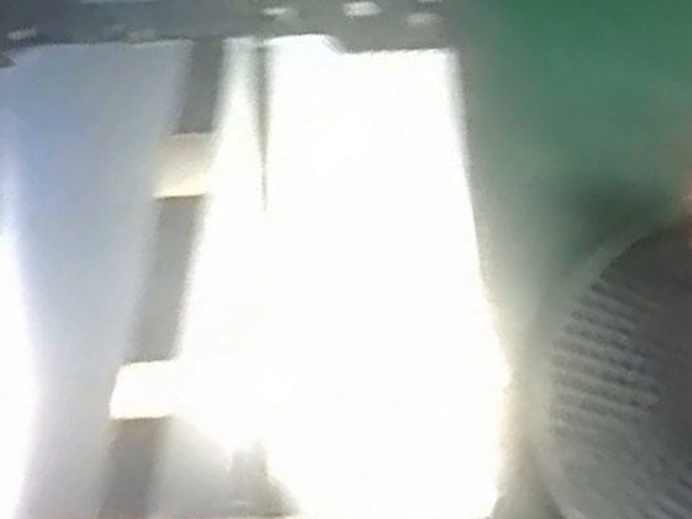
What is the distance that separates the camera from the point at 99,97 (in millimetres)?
289

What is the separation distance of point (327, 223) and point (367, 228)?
0.011 meters

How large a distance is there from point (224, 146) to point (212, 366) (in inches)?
2.42

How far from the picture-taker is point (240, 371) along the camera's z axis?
0.280m

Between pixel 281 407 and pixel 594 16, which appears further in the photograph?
pixel 594 16

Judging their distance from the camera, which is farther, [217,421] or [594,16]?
[594,16]

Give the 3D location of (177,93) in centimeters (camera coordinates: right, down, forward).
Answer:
(-4.8, -4.8, 29.1)

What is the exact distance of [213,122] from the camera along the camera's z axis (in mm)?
291

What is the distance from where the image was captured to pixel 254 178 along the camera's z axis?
28.7 centimetres

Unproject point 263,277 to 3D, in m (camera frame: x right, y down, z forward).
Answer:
(-0.023, 0.005, 0.283)

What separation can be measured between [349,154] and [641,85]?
8.7cm

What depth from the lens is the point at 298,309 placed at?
281 millimetres

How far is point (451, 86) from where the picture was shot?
0.974 ft

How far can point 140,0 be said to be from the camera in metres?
0.293

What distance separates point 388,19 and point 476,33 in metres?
0.026

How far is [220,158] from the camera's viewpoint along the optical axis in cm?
28.8

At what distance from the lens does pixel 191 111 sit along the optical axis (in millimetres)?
290

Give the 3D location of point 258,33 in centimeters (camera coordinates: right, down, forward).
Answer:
(-2.6, -6.6, 29.6)

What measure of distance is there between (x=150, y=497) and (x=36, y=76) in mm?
122

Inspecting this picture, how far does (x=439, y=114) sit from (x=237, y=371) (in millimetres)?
92
